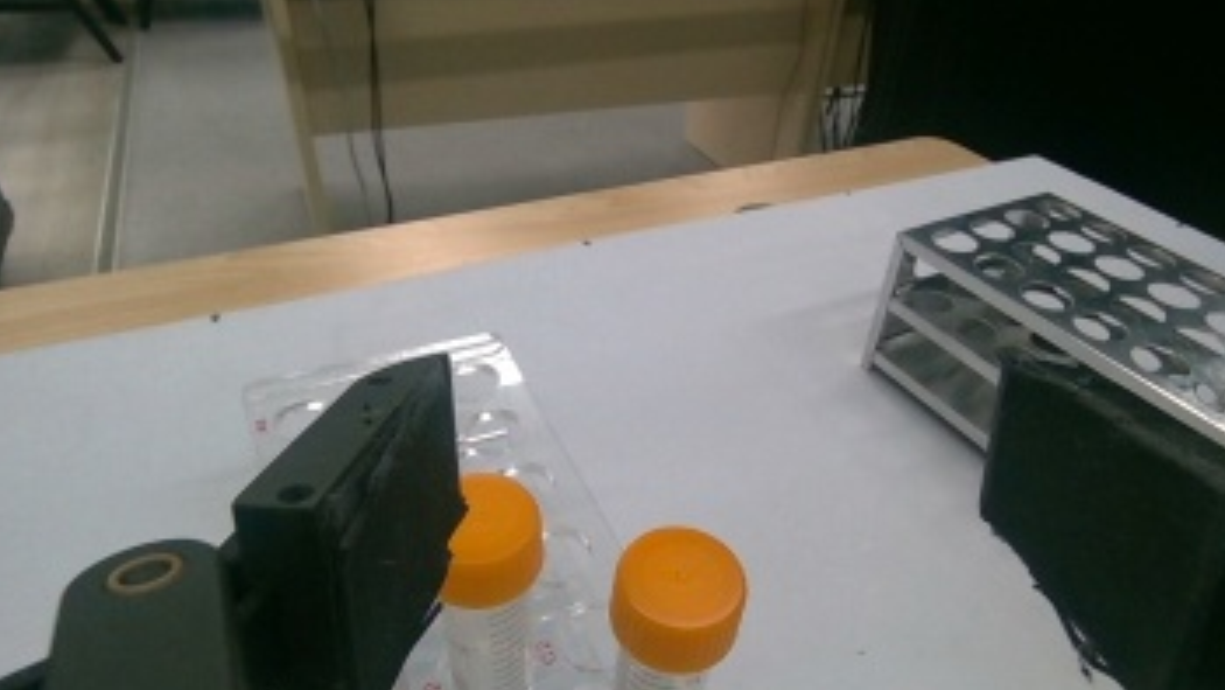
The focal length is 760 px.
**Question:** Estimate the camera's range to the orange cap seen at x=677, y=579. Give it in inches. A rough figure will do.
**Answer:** Approximately 5 inches

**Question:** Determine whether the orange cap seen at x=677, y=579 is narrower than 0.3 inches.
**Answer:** No

